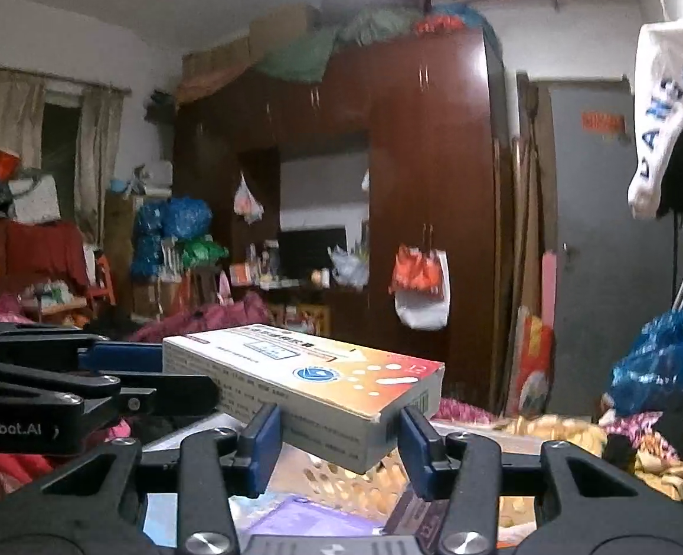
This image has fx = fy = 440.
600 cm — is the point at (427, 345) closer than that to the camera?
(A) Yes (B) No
A
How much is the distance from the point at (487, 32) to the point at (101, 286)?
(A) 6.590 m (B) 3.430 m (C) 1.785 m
B
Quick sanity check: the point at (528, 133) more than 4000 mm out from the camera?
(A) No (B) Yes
A
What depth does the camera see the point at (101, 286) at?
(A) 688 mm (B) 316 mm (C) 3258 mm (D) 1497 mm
C
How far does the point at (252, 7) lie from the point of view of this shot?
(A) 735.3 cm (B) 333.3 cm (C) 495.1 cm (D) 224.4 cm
B
